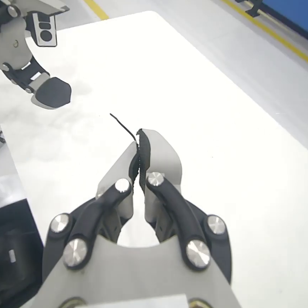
1. Say the depth of pixel x=46, y=206. I need it in cm. Leave out the unit.
27.4
2. Of pixel x=73, y=180 and pixel x=284, y=194, which is a longer way from the camera?
pixel x=284, y=194
3. Need depth of pixel x=159, y=2 from the camera. I need it in cm. Leave out the unit.
165.3
